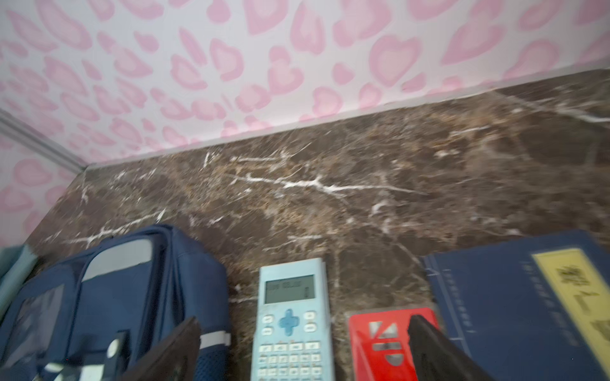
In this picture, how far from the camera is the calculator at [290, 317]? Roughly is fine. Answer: 220 millimetres
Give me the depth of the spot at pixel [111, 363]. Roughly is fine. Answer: 201 millimetres
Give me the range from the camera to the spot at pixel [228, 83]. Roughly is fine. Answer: 394 millimetres
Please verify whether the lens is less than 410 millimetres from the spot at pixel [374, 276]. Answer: Yes
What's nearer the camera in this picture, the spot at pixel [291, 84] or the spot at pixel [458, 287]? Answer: The spot at pixel [458, 287]
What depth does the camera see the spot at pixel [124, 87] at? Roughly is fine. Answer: 429 millimetres
